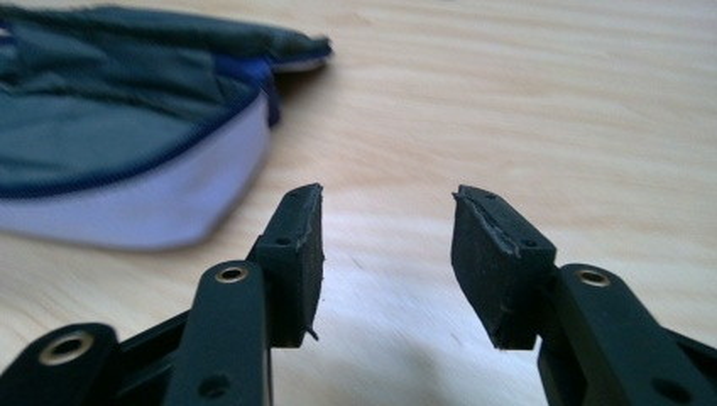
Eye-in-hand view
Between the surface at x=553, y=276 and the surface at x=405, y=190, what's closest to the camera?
the surface at x=553, y=276
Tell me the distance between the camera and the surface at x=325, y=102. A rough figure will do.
about 226mm
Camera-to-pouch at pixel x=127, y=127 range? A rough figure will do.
about 203mm
